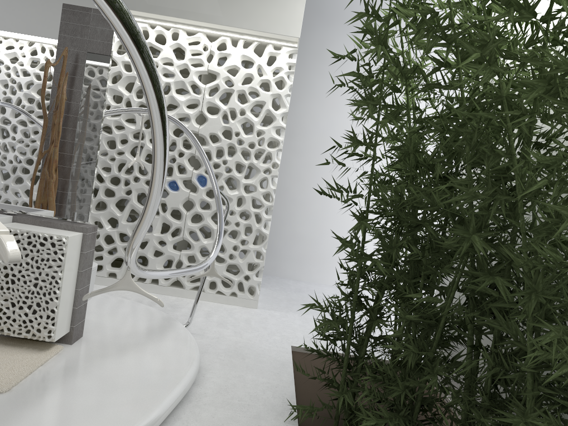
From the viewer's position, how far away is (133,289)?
2.63 m

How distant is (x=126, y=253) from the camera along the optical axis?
2533 millimetres

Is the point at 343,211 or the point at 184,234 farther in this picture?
the point at 343,211

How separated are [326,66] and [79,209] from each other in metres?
5.46

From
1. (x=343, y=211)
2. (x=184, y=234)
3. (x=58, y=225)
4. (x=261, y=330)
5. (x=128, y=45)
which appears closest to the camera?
(x=128, y=45)

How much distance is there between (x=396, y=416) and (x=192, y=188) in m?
4.55

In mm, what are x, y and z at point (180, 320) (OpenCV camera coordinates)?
(-1042, 1087, 4981)

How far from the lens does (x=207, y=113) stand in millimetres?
5804

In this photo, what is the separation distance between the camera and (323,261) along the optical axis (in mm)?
8185

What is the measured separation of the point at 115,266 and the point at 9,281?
11.0 feet

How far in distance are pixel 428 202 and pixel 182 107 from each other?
3802 mm

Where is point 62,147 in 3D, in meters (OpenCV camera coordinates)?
(-1.59, -0.47, 3.56)

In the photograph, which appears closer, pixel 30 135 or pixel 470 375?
pixel 470 375

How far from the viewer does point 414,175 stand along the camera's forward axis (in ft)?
10.3

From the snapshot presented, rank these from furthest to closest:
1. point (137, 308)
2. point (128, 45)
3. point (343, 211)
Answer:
point (343, 211), point (137, 308), point (128, 45)

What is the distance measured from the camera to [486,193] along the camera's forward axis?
2052 millimetres

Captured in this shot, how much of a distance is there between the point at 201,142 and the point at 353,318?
13.6 ft

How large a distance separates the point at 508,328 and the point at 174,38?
5417 mm

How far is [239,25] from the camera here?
210 inches

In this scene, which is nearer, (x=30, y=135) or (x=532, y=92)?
(x=532, y=92)

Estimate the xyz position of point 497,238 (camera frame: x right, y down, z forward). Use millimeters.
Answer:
(997, 121, 2311)

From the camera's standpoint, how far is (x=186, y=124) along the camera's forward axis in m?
5.81

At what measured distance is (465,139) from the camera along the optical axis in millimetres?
1992
